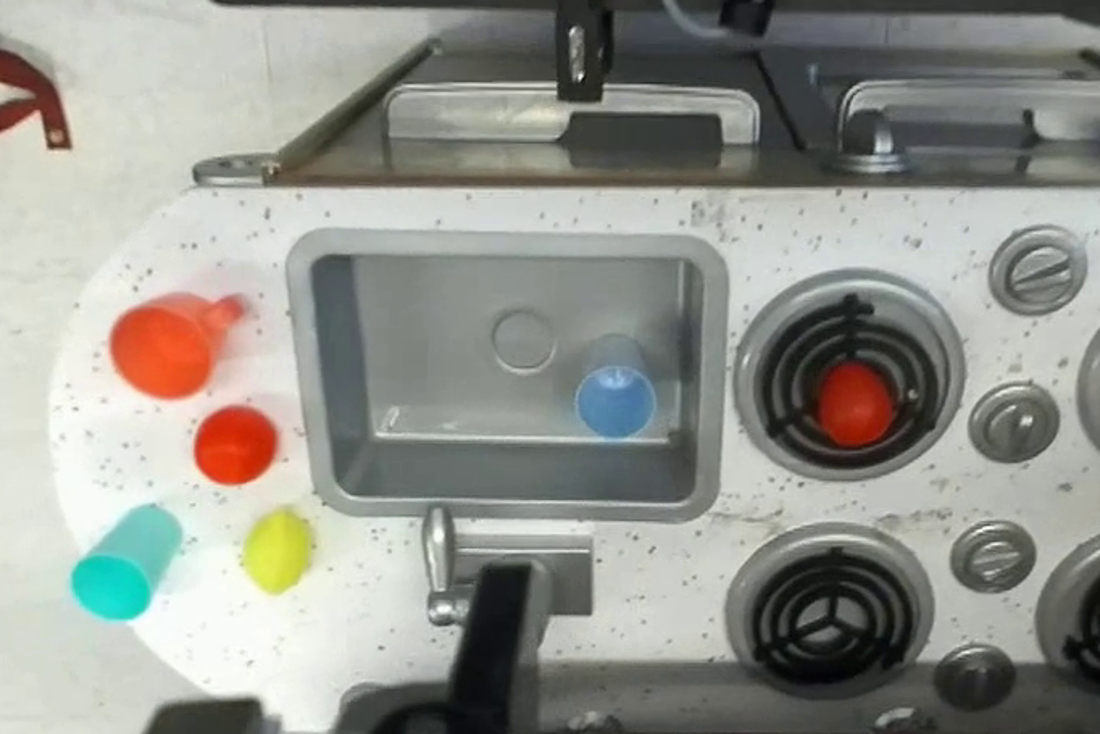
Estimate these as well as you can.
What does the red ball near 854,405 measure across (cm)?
Close to 4.5cm.
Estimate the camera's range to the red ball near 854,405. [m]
About 0.667m.
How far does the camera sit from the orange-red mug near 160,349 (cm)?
64.6cm from the camera.
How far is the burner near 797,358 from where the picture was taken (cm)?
Its depth is about 67.8cm.
